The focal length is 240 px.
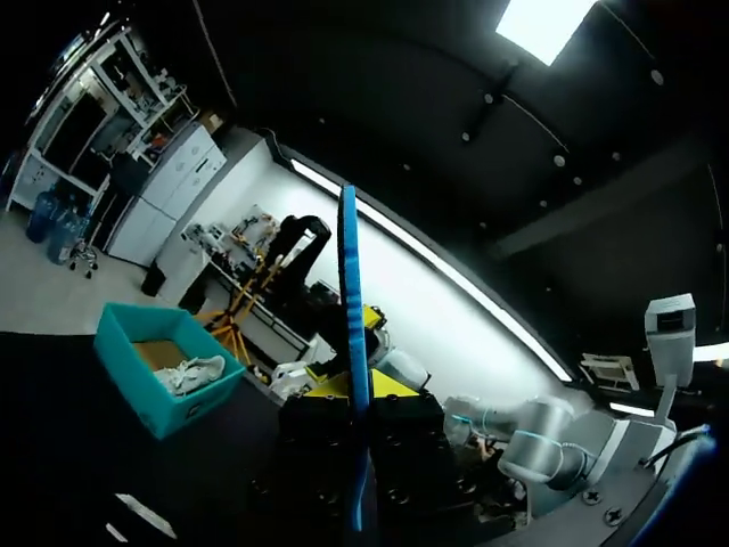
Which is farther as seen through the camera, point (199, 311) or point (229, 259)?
point (229, 259)

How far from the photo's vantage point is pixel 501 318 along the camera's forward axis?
121.24 inches

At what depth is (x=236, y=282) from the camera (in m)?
2.623

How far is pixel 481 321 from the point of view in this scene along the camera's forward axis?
3.306m

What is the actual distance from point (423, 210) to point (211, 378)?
3.102 m

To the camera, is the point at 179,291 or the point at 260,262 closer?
the point at 179,291

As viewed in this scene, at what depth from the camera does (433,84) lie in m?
1.613

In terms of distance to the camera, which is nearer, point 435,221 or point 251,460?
point 251,460

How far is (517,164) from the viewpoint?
1813 millimetres

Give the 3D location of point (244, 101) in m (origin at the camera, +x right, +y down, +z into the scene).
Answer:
(-2.049, -3.082, 2.960)

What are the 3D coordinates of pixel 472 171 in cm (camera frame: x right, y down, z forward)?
(125.2, -122.9, 234.5)

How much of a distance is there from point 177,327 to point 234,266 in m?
2.503

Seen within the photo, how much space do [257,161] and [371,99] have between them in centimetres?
196.7

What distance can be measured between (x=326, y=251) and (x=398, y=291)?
1121 mm

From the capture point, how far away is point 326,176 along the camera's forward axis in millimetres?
3042

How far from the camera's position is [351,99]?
93.06 inches

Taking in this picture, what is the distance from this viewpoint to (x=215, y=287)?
3042 mm
